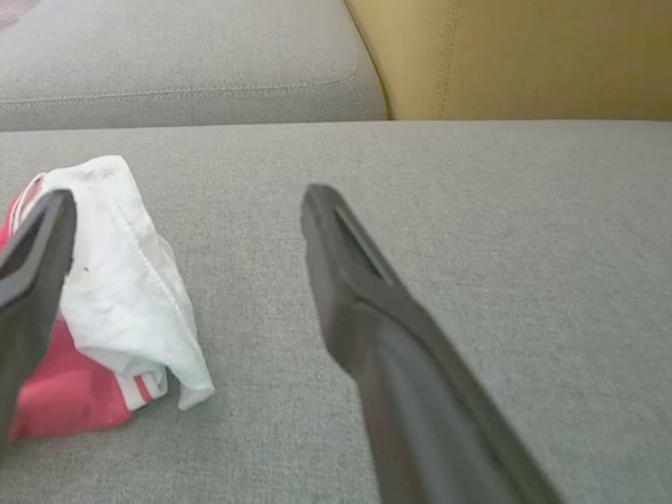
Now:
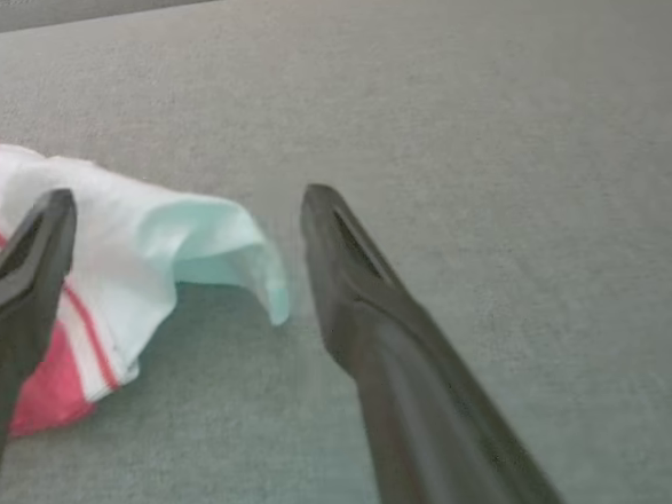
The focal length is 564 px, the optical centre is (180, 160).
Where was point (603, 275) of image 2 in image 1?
out of view
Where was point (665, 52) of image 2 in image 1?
out of view
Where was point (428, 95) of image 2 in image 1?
[565, 244]
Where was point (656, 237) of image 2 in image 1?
out of view
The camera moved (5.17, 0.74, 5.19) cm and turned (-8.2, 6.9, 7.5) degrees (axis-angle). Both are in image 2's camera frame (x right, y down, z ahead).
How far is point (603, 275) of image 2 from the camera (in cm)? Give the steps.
In image 1: out of view, so can't triangulate
Depth by eye ~ 19.8 cm
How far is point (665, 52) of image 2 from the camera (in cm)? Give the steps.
In image 1: out of view, so can't triangulate
Depth by eye ~ 29.6 cm
